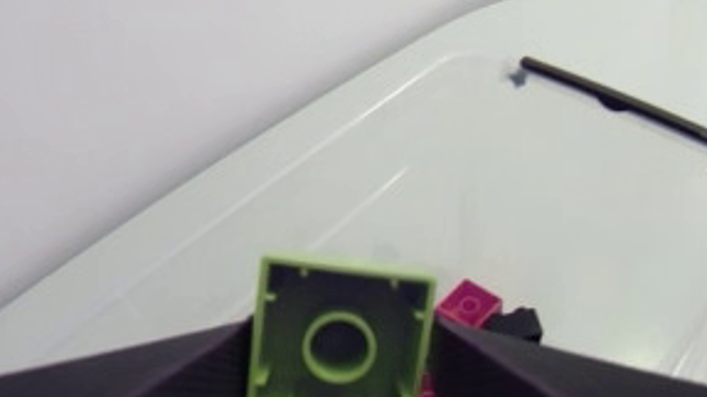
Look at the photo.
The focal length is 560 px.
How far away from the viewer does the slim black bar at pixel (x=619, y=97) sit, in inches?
about 9.1 inches

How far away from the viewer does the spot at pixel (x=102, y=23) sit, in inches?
about 15.9 inches

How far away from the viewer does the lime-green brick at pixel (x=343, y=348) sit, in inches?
about 4.1 inches

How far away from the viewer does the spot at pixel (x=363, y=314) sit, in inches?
about 4.1 inches

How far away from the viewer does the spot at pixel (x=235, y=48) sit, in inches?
about 19.9 inches

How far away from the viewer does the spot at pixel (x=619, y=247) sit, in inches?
about 10.6 inches

